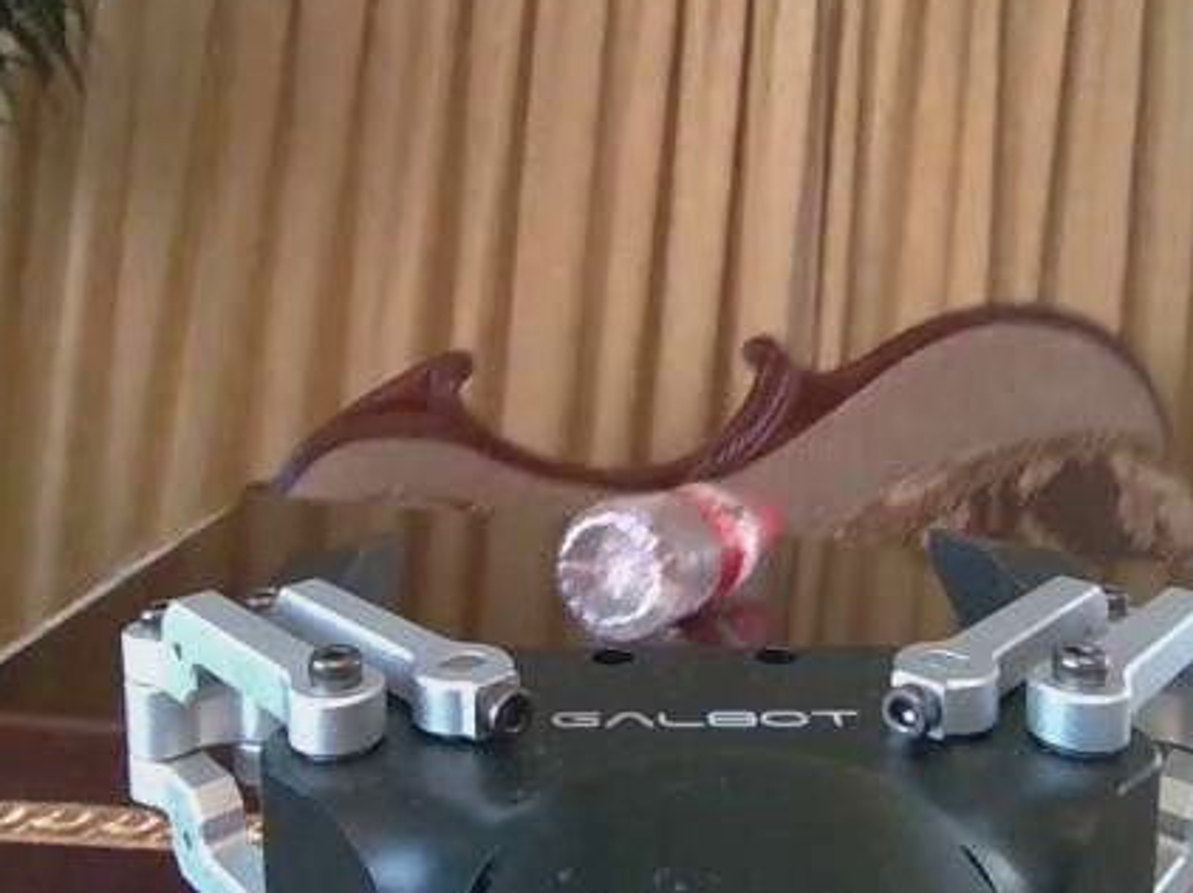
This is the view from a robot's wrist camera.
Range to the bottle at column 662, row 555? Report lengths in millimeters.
500
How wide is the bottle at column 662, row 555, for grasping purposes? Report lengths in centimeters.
6.2
